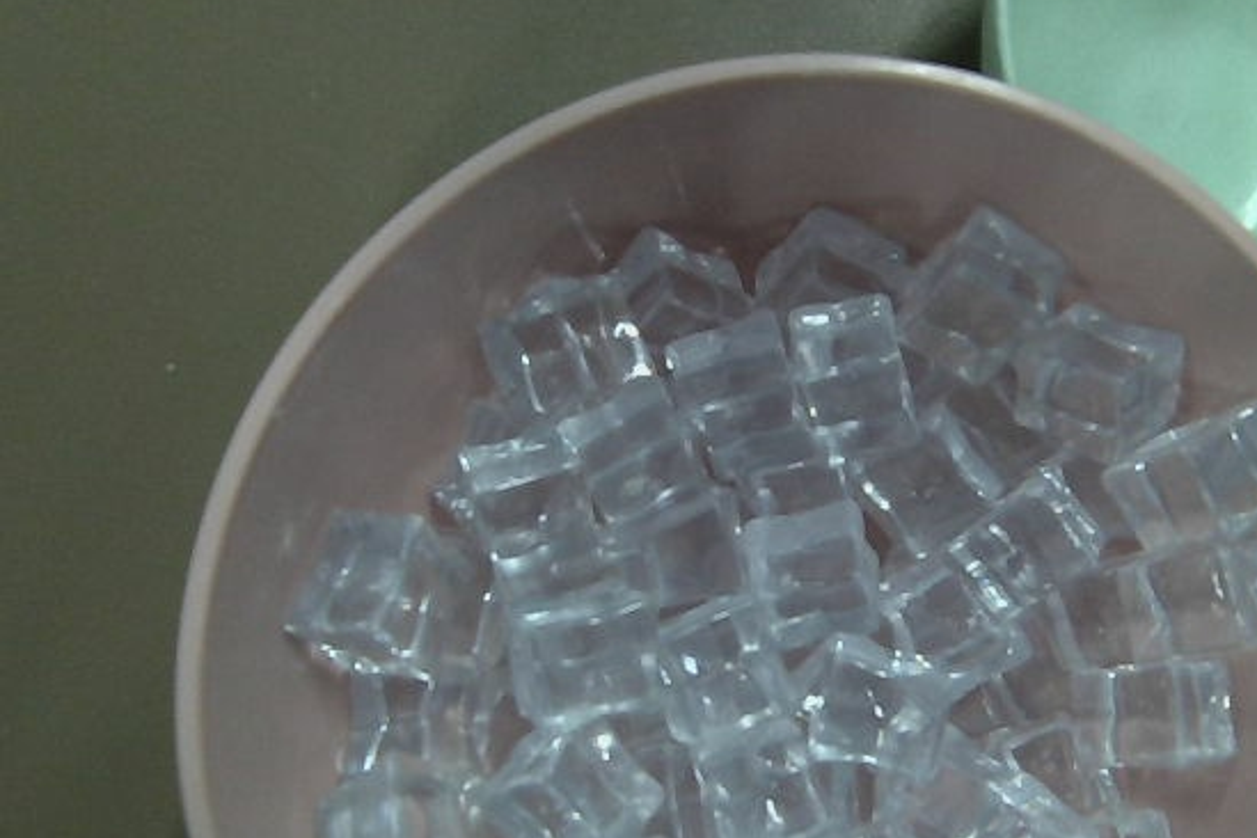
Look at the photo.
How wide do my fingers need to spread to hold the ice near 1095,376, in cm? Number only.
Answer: 3.1
